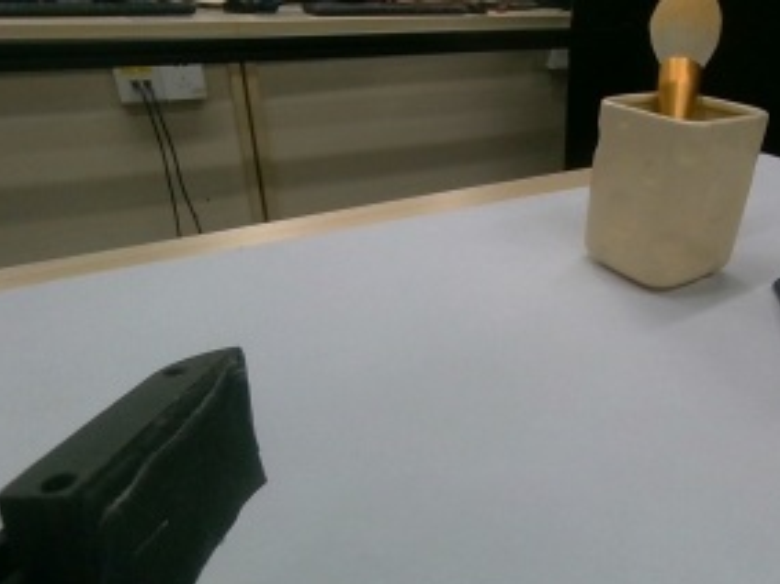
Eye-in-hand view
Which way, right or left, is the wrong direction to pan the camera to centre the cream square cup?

left

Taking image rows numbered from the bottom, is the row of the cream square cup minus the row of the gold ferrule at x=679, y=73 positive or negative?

negative

